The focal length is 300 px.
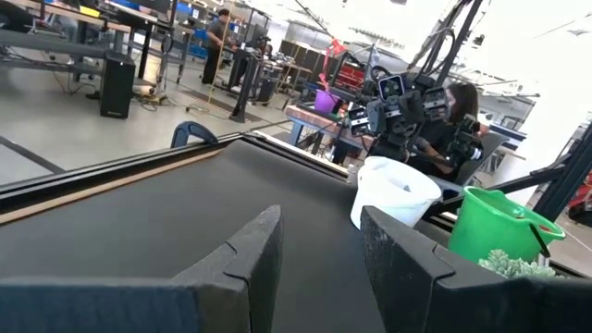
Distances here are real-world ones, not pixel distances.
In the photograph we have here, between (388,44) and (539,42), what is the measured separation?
2.034 metres

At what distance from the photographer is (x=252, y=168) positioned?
0.671 m

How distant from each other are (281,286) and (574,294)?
34.6 centimetres

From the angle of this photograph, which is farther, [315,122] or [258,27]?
[258,27]

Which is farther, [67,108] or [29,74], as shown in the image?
[29,74]

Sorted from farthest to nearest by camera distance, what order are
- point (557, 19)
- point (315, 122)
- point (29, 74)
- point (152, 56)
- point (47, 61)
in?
1. point (152, 56)
2. point (557, 19)
3. point (29, 74)
4. point (47, 61)
5. point (315, 122)

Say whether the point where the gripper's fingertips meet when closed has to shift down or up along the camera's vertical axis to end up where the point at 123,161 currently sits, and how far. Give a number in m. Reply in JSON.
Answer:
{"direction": "up", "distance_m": 0.031}

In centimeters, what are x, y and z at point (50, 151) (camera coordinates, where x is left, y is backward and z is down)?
(172.4, -206.1, -12.5)

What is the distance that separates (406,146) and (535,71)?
487.0cm

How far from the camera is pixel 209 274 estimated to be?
5.9 cm

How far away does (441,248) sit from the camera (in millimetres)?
71

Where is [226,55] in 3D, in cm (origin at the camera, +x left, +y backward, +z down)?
(126.2, -524.3, -198.9)

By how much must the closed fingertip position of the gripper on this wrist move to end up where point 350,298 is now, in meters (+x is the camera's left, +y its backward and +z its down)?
(-0.056, -0.267, 0.144)

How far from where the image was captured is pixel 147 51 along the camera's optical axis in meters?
4.251

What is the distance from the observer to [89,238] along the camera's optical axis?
326 mm

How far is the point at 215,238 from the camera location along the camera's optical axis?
1.311 feet

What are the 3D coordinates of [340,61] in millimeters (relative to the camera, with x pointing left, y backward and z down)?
(-370, -2577, -928)

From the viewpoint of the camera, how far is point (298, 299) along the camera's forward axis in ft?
1.131

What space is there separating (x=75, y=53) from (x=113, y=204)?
3517 millimetres

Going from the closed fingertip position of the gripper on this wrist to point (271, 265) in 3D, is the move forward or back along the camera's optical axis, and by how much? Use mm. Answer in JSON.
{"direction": "back", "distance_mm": 31}

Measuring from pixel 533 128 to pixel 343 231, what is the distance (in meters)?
4.605

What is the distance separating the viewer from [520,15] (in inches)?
160.47

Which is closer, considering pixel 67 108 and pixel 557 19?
pixel 67 108

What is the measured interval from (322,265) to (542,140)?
463.2 cm

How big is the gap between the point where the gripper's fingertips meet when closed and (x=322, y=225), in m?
0.431

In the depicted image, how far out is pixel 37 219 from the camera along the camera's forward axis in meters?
0.325

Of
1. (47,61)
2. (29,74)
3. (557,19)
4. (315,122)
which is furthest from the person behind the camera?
(557,19)
